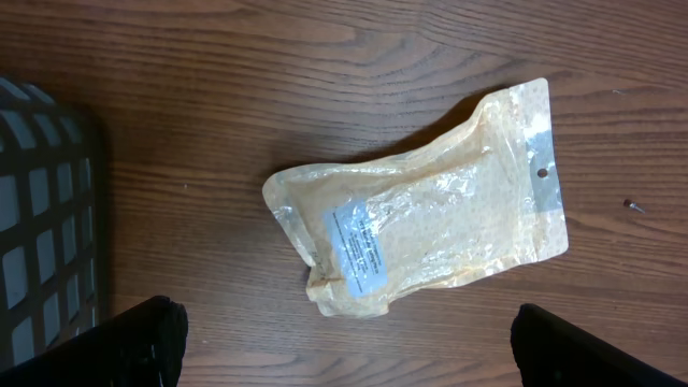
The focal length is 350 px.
Exchanging the crinkled pouch with the small screw at (629,203), does the crinkled pouch travel toward the image's left or right side? right
To keep clear of the crinkled pouch, which way should the gripper head, left or right, from the camera's view? left
To extend this photo's scene beyond the gripper, continuing away from the small screw at (629,203), should I add canvas on the right or left edge? left
